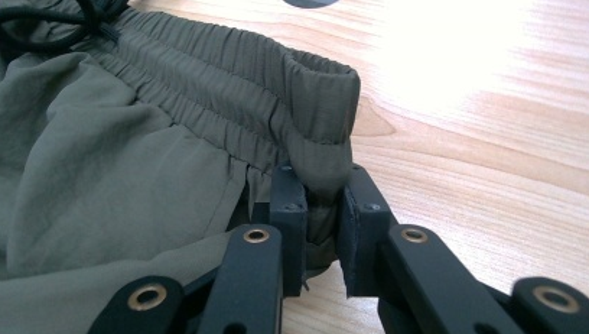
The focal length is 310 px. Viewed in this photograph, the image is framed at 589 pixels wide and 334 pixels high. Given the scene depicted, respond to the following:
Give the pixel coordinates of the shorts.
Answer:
(132,174)

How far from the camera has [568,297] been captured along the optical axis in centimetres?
5.5

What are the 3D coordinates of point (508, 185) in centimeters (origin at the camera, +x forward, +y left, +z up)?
(14.4, -9.8, -0.9)

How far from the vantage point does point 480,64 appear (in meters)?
0.177

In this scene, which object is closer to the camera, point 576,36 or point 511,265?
point 511,265

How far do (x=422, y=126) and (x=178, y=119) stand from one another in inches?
5.23

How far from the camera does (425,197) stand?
0.145 metres

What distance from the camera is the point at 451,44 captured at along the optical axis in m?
0.185

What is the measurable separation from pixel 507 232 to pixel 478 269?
0.86 inches

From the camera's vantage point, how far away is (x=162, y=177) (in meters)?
0.156

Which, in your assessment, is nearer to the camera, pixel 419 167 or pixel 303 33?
pixel 419 167

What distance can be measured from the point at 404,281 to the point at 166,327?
43 mm

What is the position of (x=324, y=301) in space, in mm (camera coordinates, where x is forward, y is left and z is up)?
(129, -12, -55)

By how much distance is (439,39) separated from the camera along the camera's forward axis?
187 mm

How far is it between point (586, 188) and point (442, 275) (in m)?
0.132

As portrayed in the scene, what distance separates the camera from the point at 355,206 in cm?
8.0

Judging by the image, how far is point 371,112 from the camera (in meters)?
0.169
